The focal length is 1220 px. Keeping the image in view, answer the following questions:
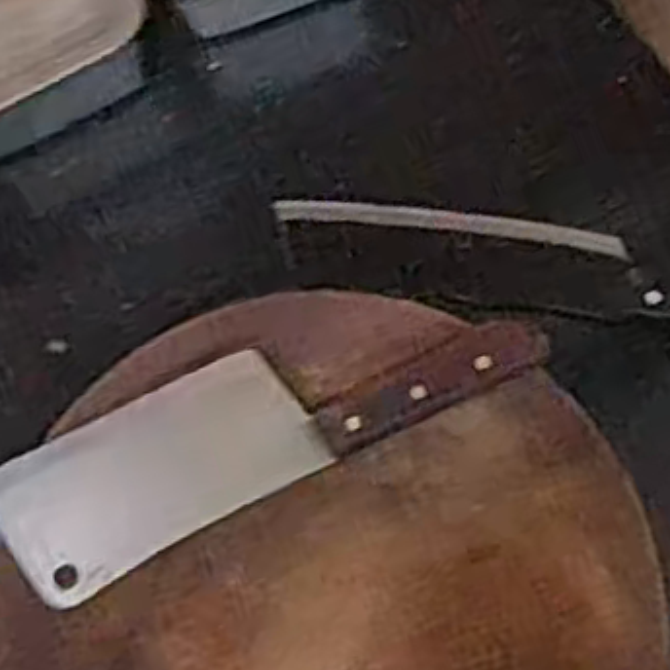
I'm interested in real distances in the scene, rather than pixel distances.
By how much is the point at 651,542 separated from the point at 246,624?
21.1 centimetres

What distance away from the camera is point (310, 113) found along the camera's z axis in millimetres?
721

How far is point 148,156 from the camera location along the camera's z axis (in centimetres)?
69.8

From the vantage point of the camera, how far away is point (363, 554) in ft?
2.088

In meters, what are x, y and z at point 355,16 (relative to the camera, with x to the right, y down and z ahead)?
(0.012, -0.194, 0.733)

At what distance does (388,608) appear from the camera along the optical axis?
634 millimetres

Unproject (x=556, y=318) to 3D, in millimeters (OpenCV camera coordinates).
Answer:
(118, -9, 650)

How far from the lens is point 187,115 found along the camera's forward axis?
0.697 m

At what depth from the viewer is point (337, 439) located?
64.1 cm

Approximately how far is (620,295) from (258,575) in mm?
249

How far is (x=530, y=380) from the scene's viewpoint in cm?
63.7

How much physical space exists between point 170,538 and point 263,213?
19.3cm

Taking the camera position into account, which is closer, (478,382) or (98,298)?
(478,382)

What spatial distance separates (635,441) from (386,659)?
0.172m

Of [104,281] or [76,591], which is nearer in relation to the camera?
[76,591]

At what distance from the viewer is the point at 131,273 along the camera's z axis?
2.317 ft

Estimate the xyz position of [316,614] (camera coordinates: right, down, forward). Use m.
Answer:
(-0.009, 0.141, 0.632)

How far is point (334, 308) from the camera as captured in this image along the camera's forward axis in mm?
645

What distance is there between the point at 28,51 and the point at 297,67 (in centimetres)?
15.6

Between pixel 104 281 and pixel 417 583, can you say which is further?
pixel 104 281

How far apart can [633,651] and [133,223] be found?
1.167ft
